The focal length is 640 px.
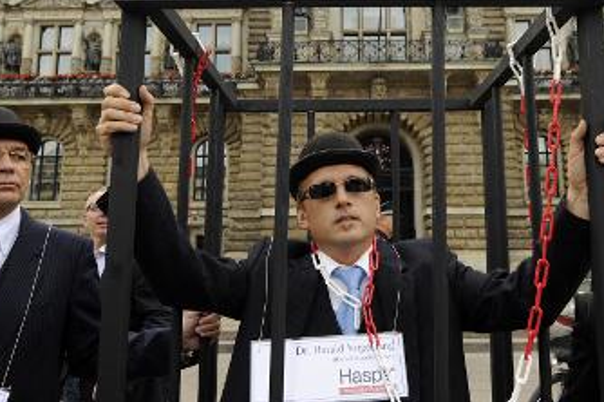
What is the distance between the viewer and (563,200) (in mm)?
2104

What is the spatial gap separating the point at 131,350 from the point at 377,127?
64.4 feet

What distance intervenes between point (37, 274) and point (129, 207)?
89 centimetres

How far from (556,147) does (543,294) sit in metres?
0.50

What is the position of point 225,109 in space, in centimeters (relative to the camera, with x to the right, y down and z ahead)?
(-38, -46, 320)

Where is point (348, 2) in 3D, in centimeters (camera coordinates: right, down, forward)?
(14, -62, 195)

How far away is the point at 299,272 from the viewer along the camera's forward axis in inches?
91.4

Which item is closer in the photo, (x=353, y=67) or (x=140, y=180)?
(x=140, y=180)

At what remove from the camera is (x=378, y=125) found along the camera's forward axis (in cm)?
2177

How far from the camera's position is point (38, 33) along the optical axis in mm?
26546

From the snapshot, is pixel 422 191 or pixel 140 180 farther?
pixel 422 191

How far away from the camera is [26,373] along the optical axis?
8.24ft

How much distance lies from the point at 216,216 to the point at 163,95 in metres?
22.4

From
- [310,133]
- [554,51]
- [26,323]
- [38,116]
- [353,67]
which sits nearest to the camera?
[554,51]

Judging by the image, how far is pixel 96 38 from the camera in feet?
86.5

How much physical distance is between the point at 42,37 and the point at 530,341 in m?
28.0

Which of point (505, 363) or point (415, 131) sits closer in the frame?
point (505, 363)

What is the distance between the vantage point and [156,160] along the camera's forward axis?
76.8ft

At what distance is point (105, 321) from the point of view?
197 centimetres

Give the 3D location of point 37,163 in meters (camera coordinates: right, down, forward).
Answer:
(-10.29, -1.49, 25.59)

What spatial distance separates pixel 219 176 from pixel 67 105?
2383cm

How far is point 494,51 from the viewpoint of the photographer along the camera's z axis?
71.5ft

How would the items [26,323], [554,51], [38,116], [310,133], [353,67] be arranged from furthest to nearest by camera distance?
[38,116], [353,67], [310,133], [26,323], [554,51]
